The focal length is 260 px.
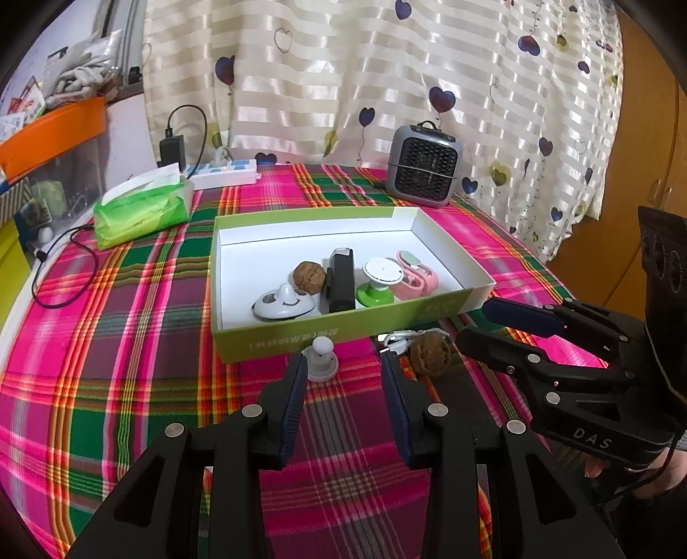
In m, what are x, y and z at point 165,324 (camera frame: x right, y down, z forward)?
(-0.142, 0.026, 0.175)

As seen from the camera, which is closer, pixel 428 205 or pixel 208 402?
pixel 208 402

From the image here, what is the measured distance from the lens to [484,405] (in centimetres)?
16.5

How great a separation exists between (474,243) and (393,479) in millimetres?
338

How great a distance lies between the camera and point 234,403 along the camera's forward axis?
14.4cm

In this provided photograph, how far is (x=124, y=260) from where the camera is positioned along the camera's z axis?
0.22 metres

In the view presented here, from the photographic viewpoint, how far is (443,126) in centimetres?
50.7

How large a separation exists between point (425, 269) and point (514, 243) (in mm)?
277

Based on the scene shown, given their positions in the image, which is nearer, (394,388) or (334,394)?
(394,388)

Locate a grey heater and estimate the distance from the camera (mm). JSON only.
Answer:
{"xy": [423, 170], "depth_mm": 379}

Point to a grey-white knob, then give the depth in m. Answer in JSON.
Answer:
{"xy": [320, 363], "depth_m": 0.156}

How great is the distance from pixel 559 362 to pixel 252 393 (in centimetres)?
28.8

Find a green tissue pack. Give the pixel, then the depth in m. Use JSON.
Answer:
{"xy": [142, 211], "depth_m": 0.241}

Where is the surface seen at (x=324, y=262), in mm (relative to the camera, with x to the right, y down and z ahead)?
(-18, -29, 259)

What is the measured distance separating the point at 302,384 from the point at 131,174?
1.974 ft

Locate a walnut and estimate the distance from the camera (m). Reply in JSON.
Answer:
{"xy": [309, 276], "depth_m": 0.207}

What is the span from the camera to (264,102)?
37.7cm

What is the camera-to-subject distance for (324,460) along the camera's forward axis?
0.13m

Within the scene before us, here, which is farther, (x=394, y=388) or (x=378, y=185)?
(x=378, y=185)

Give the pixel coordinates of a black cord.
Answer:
(96, 265)

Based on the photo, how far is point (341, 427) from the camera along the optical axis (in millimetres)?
145

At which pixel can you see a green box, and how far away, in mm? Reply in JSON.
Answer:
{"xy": [344, 332], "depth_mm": 181}

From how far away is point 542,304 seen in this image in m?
0.27
